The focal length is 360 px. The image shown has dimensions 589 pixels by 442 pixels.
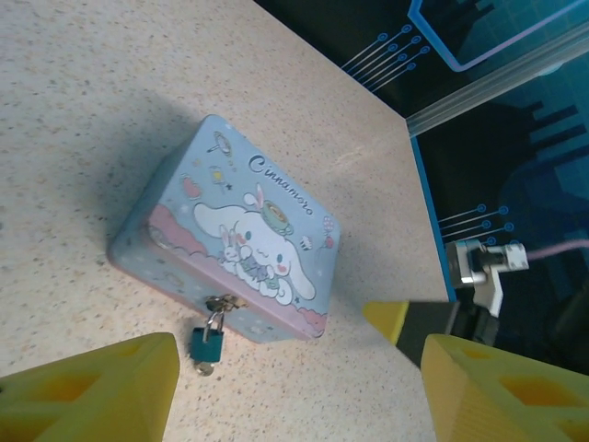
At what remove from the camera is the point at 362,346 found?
0.46m

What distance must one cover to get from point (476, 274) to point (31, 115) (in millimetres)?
380

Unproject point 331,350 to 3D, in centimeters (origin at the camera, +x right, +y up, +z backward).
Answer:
(4.3, -15.1, -41.6)

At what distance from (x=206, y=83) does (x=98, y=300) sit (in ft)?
0.87

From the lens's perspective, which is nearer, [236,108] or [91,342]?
[91,342]

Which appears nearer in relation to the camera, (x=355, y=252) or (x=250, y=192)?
(x=250, y=192)

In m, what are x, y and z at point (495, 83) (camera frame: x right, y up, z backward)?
(0.432, 0.295, -0.762)

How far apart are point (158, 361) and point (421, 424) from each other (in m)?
0.53

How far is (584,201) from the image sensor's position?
639 mm

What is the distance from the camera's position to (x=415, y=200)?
745 mm

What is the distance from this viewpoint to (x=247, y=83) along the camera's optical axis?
460mm

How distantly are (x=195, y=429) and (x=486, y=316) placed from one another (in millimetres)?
241

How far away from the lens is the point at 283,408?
0.34 metres

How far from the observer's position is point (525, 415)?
56 millimetres

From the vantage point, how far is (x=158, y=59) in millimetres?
366

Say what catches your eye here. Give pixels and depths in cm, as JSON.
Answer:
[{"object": "clasp", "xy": [221, 304], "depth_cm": 26.9}, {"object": "key", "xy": [203, 370], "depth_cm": 29.5}]

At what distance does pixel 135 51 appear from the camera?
34.9cm

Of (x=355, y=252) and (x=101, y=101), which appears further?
(x=355, y=252)
